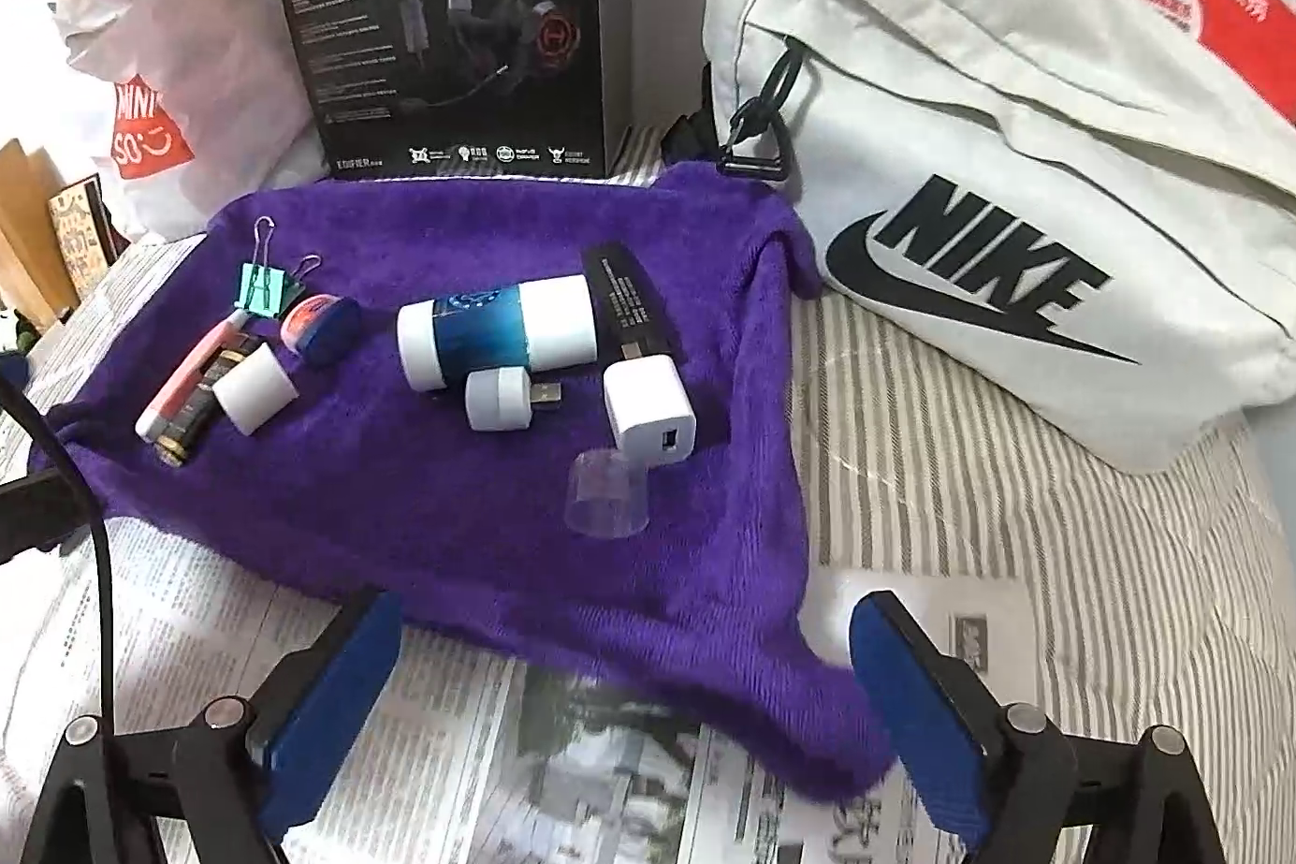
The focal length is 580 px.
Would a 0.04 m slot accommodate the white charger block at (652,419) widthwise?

yep

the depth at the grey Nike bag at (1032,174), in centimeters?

15.9

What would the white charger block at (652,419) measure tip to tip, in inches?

1.5

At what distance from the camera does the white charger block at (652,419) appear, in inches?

7.3

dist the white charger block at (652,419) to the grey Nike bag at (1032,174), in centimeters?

17.3

